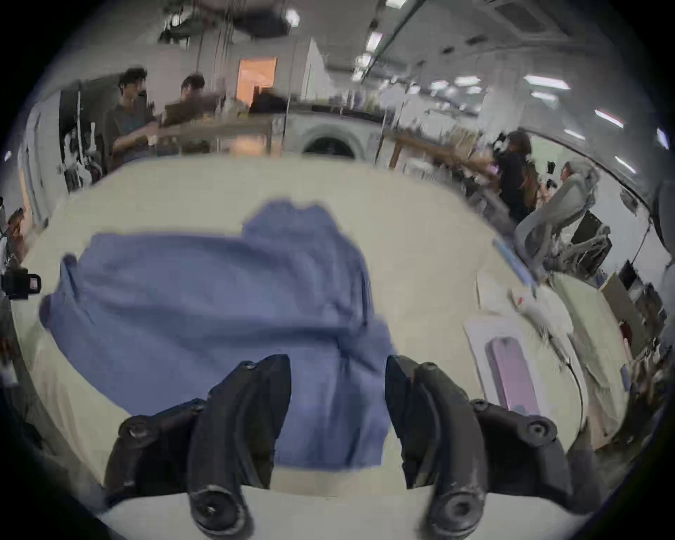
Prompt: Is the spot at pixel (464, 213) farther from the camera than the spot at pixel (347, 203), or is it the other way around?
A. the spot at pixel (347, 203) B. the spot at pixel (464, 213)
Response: B. the spot at pixel (464, 213)

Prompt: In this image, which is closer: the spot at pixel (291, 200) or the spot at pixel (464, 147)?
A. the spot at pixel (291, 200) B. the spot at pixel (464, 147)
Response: A. the spot at pixel (291, 200)

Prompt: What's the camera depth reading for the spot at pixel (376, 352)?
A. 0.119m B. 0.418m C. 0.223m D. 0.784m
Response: C. 0.223m

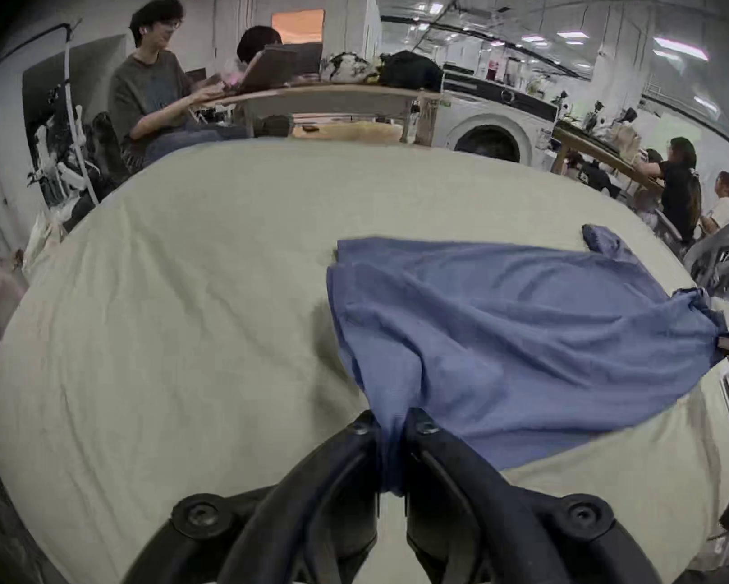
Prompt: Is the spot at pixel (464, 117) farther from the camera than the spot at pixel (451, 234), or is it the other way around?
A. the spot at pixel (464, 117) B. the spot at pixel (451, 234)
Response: A. the spot at pixel (464, 117)

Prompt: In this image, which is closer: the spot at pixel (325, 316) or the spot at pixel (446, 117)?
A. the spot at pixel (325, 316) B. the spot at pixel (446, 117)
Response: A. the spot at pixel (325, 316)

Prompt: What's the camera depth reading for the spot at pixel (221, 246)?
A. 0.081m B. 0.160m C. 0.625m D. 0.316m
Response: D. 0.316m

